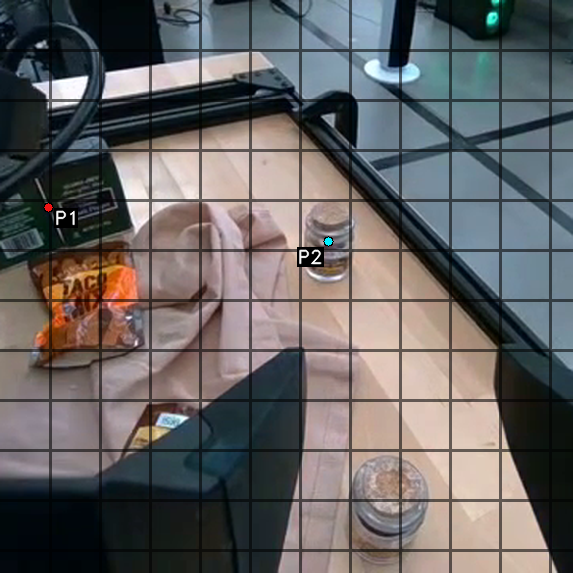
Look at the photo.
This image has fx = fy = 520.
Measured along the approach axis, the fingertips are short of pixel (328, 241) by 30.7 cm.
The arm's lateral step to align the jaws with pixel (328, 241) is 2.7 cm to the left.
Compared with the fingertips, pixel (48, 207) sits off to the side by 25.5 cm to the left.
